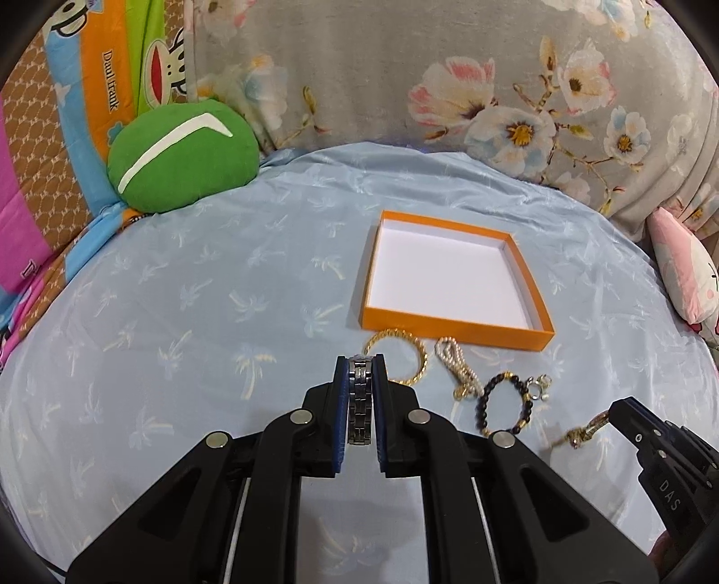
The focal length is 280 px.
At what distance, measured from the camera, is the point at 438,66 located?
396 mm

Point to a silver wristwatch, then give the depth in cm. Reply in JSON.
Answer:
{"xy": [361, 404], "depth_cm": 10.4}

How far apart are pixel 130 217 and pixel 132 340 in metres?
0.336

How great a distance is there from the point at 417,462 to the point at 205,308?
0.930 ft

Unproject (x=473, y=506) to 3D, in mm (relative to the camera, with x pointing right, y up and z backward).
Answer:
(23, -44, -40)

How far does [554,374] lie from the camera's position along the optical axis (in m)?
0.233

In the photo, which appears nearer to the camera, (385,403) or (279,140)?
(385,403)

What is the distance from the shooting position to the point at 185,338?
0.241 meters

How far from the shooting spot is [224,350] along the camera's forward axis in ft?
0.776

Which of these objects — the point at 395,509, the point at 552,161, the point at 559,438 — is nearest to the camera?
the point at 395,509

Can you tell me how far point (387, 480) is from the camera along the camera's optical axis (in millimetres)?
165

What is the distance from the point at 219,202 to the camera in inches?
17.82

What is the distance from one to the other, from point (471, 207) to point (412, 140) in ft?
0.700

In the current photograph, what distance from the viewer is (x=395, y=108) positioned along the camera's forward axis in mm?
497

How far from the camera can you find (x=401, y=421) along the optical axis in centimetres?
7.5

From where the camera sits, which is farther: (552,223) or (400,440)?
(552,223)

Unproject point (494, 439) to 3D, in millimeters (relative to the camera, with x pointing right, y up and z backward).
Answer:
(36, -40, -61)

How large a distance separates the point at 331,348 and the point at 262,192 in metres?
0.367
